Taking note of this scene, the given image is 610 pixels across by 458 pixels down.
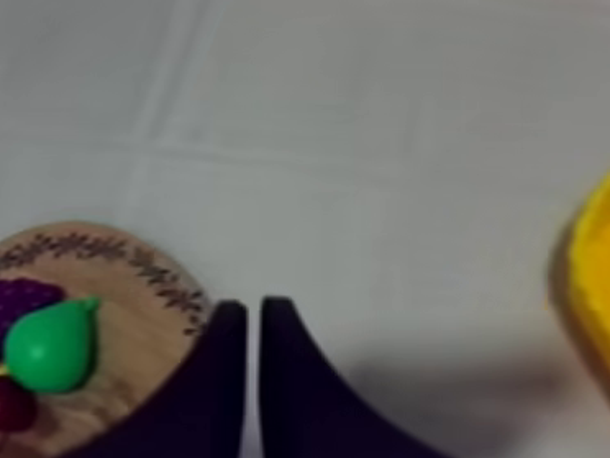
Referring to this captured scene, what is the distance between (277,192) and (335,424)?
0.42 meters

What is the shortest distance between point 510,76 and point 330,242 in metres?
0.21

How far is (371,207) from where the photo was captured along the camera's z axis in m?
0.48

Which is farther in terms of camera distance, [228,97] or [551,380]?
[228,97]

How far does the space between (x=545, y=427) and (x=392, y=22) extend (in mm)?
362

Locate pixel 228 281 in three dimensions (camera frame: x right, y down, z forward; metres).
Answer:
(-0.058, 0.040, 0.481)

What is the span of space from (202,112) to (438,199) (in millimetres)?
215

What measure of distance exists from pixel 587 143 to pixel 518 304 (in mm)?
146

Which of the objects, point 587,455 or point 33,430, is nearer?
point 587,455

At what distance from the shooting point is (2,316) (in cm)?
45.8

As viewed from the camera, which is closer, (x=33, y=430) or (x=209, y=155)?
(x=33, y=430)

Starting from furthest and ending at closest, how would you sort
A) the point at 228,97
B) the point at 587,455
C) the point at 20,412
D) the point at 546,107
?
the point at 228,97 > the point at 546,107 > the point at 20,412 > the point at 587,455

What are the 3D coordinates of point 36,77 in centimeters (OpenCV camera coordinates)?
(-27.3, -15.3, 59.6)

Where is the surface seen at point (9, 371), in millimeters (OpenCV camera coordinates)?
(-221, 109, 434)

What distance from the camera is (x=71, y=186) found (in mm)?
538

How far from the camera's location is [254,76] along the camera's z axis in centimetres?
54.7

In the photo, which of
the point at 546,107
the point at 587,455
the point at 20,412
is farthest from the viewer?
the point at 546,107

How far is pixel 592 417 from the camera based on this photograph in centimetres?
39.8

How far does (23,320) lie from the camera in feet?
1.44

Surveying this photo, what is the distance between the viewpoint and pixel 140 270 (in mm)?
486

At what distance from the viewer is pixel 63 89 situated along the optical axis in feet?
1.91

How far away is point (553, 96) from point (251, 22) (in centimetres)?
28.0

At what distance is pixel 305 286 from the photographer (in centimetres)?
47.0
